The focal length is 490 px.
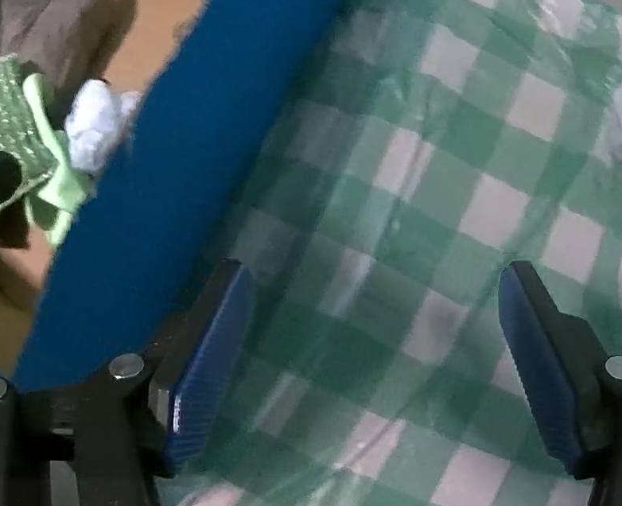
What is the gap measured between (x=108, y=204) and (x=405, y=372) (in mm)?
157

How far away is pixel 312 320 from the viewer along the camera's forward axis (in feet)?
0.787

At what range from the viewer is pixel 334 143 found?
0.257 metres

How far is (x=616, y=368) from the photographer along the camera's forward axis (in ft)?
0.236

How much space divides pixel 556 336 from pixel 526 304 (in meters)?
0.013

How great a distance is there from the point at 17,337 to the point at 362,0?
288 millimetres

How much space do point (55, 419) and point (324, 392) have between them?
0.174 meters

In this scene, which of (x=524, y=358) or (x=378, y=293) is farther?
(x=378, y=293)

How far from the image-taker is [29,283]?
289 mm

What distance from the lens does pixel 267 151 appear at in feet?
0.884

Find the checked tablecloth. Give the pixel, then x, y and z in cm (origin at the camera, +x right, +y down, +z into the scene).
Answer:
(477, 206), at (8.7, -2.3, 24.7)

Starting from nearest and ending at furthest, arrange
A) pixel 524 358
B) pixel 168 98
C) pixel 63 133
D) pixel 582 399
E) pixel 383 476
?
pixel 582 399 → pixel 524 358 → pixel 168 98 → pixel 383 476 → pixel 63 133

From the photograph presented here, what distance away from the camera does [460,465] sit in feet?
0.750

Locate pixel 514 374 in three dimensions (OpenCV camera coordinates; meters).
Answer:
(0.101, 0.067, 0.234)

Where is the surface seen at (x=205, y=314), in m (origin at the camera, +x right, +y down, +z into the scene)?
(-0.022, 0.013, 0.100)

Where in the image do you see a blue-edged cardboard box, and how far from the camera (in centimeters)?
(246, 47), 21.2 centimeters

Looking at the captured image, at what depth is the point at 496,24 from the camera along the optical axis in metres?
0.254

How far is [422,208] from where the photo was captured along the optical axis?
24.7 cm
